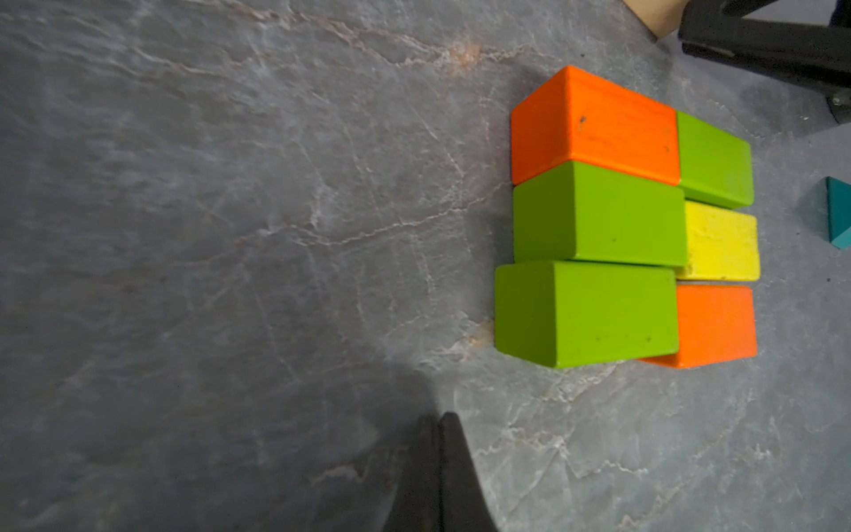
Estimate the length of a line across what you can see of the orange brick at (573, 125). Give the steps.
Actual size ≈ 6.4 cm
Opposite edges: (511, 125), (676, 125)
Apparent size = 676 − 511 = 165 px
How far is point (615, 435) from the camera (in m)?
0.134
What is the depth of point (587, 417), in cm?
12.8
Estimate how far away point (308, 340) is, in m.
0.087
